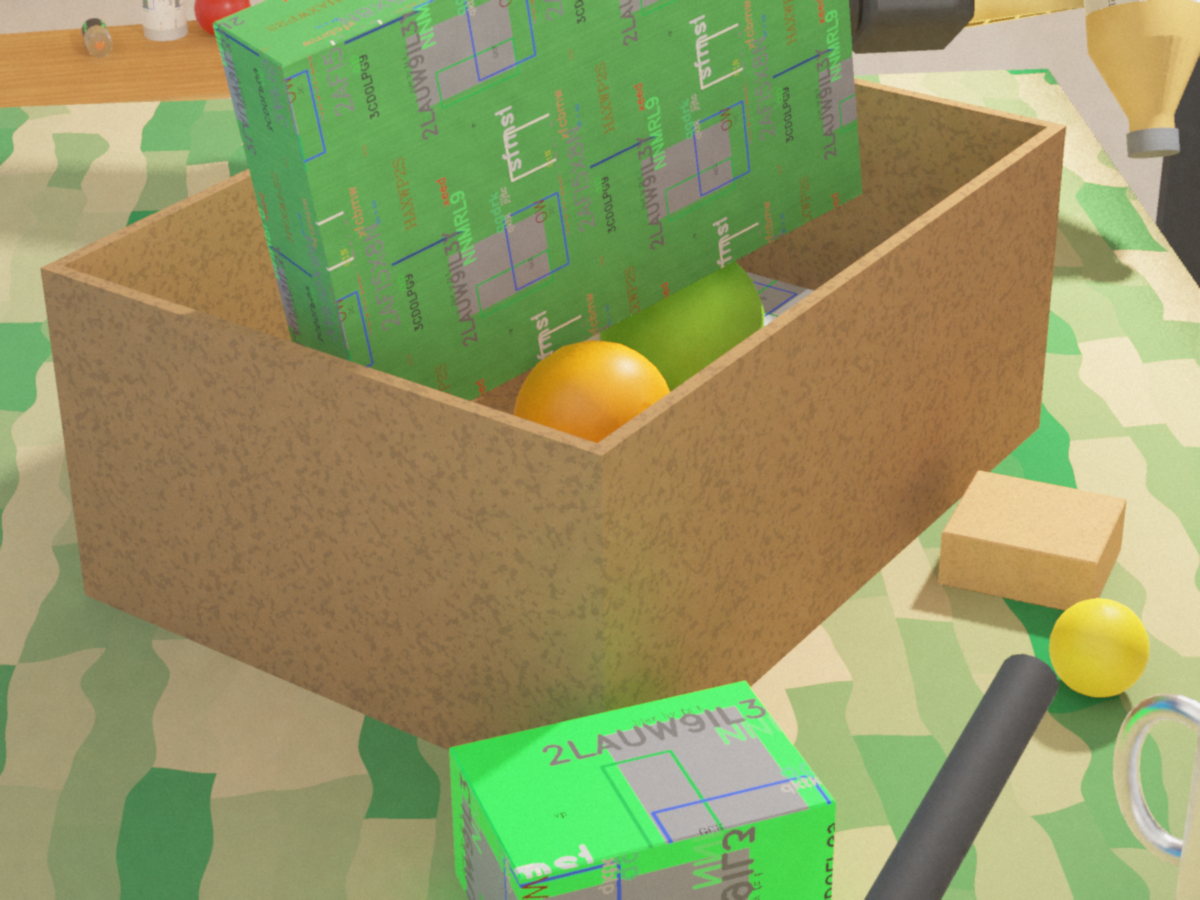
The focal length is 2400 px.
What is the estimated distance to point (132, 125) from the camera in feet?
5.437

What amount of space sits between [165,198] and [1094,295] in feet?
1.938

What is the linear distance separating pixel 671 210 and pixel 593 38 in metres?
0.102

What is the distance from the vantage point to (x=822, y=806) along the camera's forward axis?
88.7 cm

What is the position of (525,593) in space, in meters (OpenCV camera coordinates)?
(-0.030, 0.057, 0.954)

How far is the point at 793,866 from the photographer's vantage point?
89.6 cm

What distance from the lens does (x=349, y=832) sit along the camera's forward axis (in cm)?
97.5

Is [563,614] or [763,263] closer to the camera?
[563,614]

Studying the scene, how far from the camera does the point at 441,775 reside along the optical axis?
1008 millimetres

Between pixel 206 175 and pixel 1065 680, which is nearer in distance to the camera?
pixel 1065 680

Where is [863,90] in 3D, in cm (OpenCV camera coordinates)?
(13.6, -18.5, 123.5)

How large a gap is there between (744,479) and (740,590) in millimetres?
54

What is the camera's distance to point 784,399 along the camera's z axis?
39.80 inches

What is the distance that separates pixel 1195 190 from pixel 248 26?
3.186 ft

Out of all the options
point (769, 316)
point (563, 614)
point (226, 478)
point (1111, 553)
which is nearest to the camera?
point (563, 614)

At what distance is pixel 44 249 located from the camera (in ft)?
4.849

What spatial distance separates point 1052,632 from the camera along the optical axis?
3.441 feet
